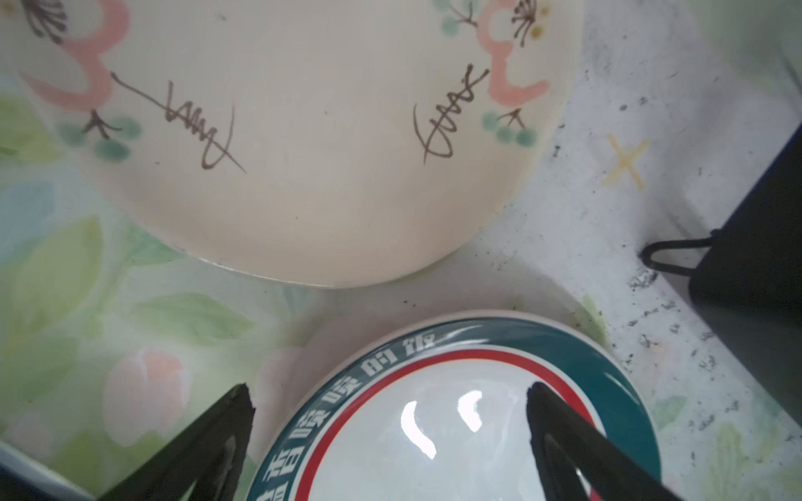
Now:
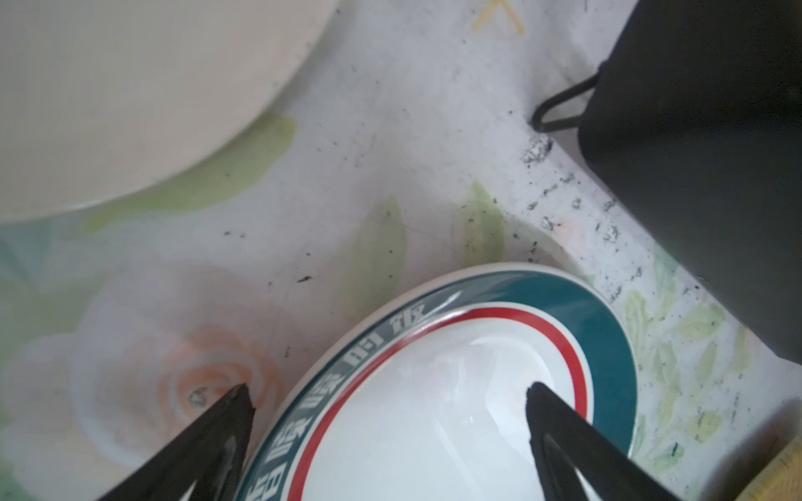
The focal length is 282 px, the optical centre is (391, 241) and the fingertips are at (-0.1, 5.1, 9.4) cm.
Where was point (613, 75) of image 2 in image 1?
[728, 247]
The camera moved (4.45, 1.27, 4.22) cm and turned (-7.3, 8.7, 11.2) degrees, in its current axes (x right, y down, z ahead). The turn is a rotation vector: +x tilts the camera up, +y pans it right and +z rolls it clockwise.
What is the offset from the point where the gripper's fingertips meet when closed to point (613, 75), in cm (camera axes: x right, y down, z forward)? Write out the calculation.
Same point in image 1: (728, 247)
Lens distortion: small, but non-square pixels can throw off triangulation
Depth by eye ≈ 9.7 cm
Right of the camera ≈ 7.7 cm
Down from the camera ≈ -5.4 cm
Offset = (right, down, depth) − fingertips = (7.7, -5.4, 9.7) − (-0.1, 5.1, 9.4) = (7.8, -10.5, 0.3) cm
Would the fingertips close on that exact spot? no
